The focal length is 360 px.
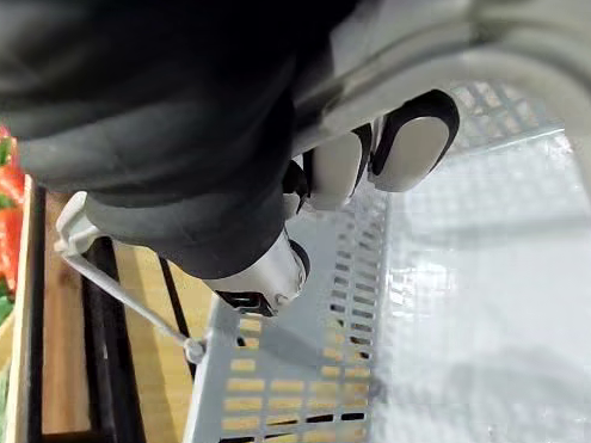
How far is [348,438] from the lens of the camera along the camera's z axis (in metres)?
0.293

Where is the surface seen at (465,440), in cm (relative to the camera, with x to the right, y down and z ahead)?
(12.2, 15.8, 25.9)

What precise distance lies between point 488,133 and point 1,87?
29.9 cm

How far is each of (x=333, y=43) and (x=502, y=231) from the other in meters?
0.273

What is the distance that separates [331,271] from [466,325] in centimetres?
11.2

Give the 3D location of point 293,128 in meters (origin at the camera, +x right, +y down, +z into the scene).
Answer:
(-0.001, -0.019, 0.077)

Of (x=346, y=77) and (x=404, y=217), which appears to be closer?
(x=346, y=77)

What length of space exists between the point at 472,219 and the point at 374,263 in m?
0.091

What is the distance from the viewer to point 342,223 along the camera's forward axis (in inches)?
12.70

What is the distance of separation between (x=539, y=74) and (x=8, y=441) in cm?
47.0

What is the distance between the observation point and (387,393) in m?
0.308

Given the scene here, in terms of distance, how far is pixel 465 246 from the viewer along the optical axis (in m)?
0.307

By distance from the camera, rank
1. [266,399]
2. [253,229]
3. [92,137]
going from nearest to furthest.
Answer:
[92,137]
[253,229]
[266,399]

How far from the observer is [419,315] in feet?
1.032

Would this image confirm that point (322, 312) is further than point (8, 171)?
No

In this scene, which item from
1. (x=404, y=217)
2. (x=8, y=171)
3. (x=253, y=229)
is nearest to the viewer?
(x=253, y=229)

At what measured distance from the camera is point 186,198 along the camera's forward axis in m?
0.071

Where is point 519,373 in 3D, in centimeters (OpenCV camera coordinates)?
(15.3, 10.4, 25.2)

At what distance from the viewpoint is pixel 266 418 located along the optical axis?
24.9 centimetres

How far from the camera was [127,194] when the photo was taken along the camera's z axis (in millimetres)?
67

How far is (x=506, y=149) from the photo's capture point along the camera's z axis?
293 mm

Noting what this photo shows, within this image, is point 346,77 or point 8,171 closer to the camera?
point 346,77
